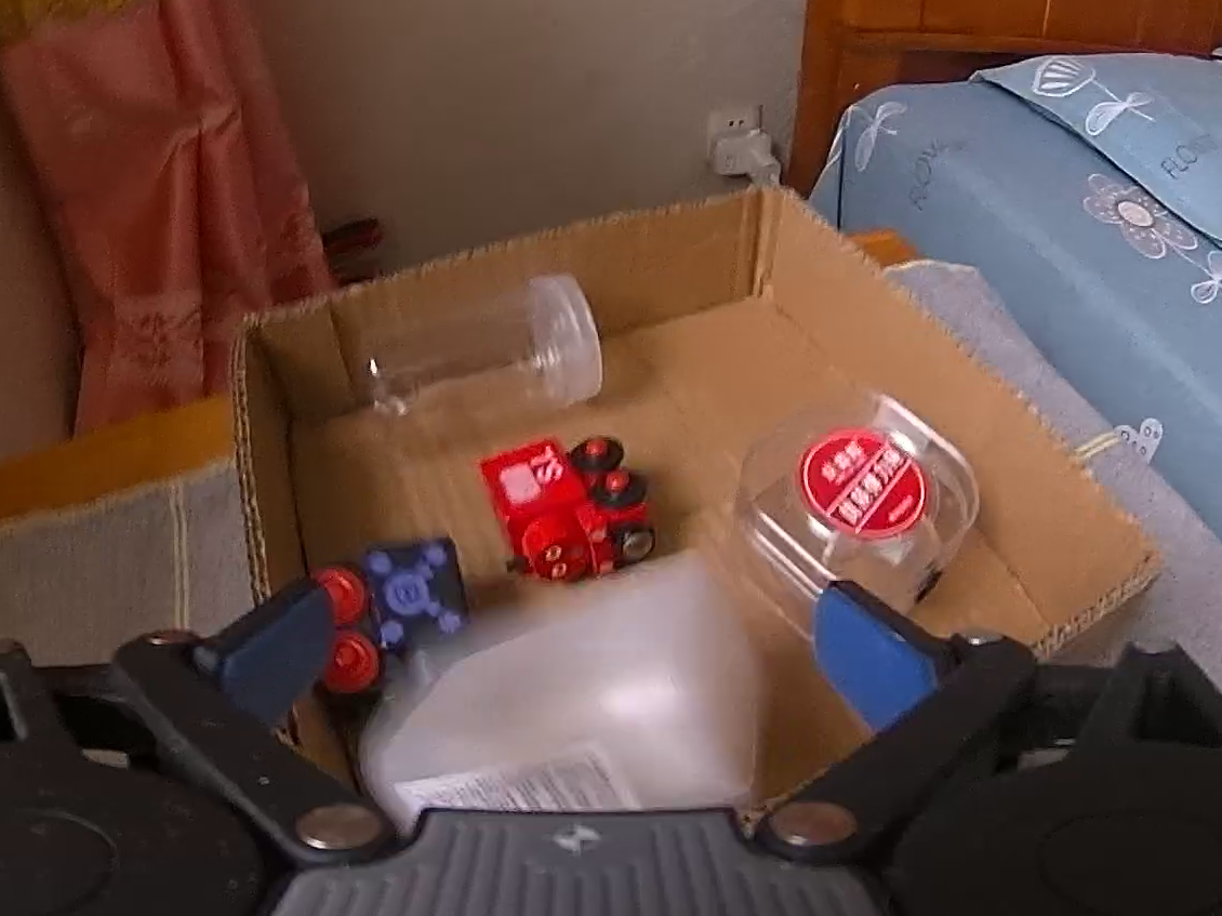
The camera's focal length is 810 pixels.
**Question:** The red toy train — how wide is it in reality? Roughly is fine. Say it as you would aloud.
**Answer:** fifty millimetres

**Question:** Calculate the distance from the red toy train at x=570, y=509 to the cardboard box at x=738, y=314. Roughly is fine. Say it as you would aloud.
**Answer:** one hundred seventy-two millimetres

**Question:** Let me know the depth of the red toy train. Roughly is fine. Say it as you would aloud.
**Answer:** two hundred sixty-five millimetres

